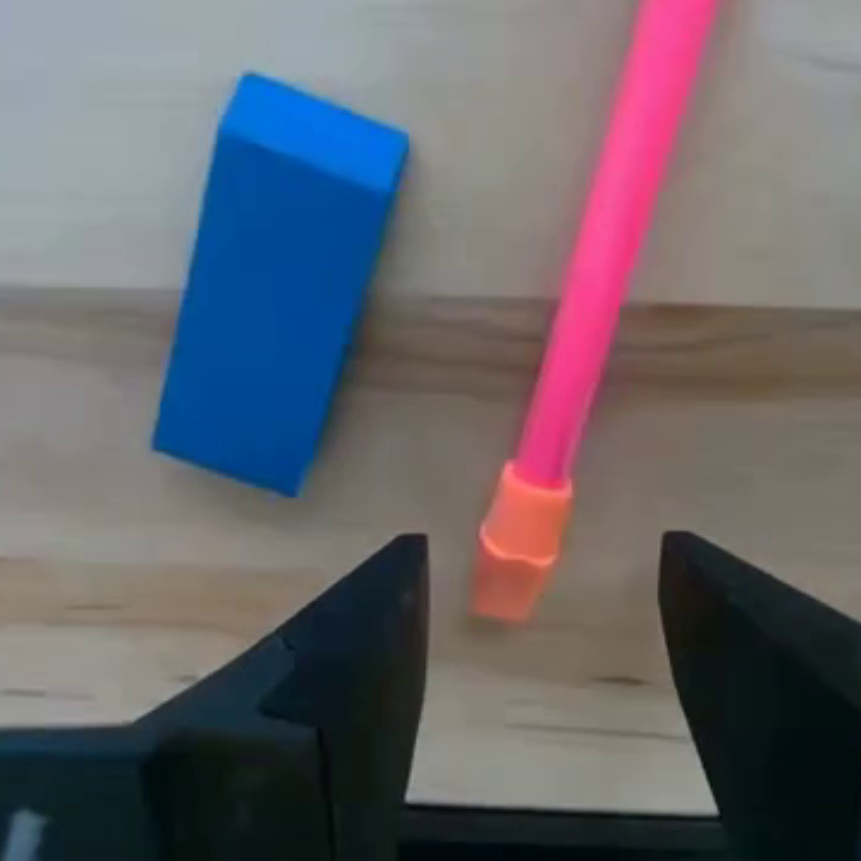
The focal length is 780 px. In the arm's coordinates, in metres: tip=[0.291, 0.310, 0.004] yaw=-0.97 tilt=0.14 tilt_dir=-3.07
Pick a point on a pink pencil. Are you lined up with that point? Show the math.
Pink pencil: at (599, 259)
Where the gripper would land: (557, 562)
Error right in the image ≈ 0.003 m
Error up in the image ≈ 0.043 m
Image right, in the arm's axes = (cos(yaw), sin(yaw)) = (cos(-0.97), sin(-0.97)) = (0.565, -0.825)
Image up, in the arm's axes = (-sin(yaw), cos(yaw)) = (0.825, 0.565)
Move = error right × image right + error up × image up = 0.003 × (0.565, -0.825) + 0.043 × (0.825, 0.565) = (0.037, 0.022) m
Goal = tip + move = (0.291, 0.310) + (0.037, 0.022) = (0.328, 0.332) m
Distance to move = √(0.037² + 0.022²) = 0.043 m
Lined up (within 0.02 m)? 0.043 ≥ 0.02, so no
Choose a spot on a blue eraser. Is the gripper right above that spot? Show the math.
Blue eraser: at (281, 283)
Where the gripper would land: (557, 562)
Error right in the image ≈ -0.035 m
Error up in the image ≈ 0.040 m
Image right, in the arm's axes = (cos(yaw), sin(yaw)) = (cos(-0.97), sin(-0.97)) = (0.565, -0.825)
Image up, in the arm's axes = (-sin(yaw), cos(yaw)) = (0.825, 0.565)
Move = error right × image right + error up × image up = -0.035 × (0.565, -0.825) + 0.040 × (0.825, 0.565) = (0.013, 0.051) m
Goal = tip + move = (0.291, 0.310) + (0.013, 0.051) = (0.304, 0.361) m
Distance to move = √(0.013² + 0.051²) = 0.053 m
Lined up (within 0.02 m)? 0.053 ≥ 0.02, so no
